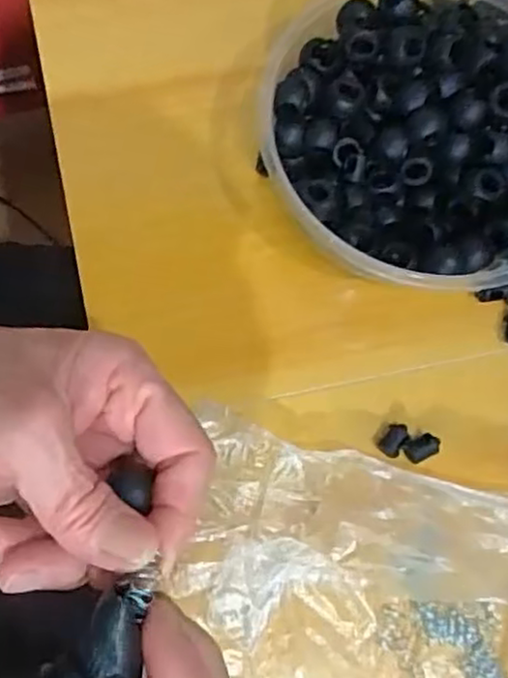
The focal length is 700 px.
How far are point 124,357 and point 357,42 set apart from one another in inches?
6.99

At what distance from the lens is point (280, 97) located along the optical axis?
297 millimetres

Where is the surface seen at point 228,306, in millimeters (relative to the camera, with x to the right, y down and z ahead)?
(-12, -15, 317)

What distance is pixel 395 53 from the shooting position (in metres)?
0.300

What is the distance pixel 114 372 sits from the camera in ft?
0.683

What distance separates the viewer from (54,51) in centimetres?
34.0

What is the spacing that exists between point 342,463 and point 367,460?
0.010m

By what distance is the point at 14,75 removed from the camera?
59.7 cm

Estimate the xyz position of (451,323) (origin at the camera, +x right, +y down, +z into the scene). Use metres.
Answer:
(0.091, -0.007, 0.336)

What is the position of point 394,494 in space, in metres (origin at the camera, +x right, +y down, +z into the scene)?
(0.057, 0.063, 0.295)

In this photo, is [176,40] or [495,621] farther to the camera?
[176,40]

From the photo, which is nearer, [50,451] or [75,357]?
[50,451]

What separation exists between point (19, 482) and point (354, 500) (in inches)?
6.09

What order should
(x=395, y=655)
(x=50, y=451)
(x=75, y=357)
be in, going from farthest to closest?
(x=395, y=655), (x=75, y=357), (x=50, y=451)

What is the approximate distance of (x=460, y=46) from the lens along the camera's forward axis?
299mm

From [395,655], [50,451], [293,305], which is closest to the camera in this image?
[50,451]

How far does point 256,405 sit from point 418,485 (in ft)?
0.243

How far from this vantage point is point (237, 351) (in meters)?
0.313

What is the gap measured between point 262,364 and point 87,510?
0.455 feet

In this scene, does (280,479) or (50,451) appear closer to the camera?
(50,451)

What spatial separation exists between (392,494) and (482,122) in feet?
0.524

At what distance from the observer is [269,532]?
0.294 metres

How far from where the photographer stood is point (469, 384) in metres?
0.327
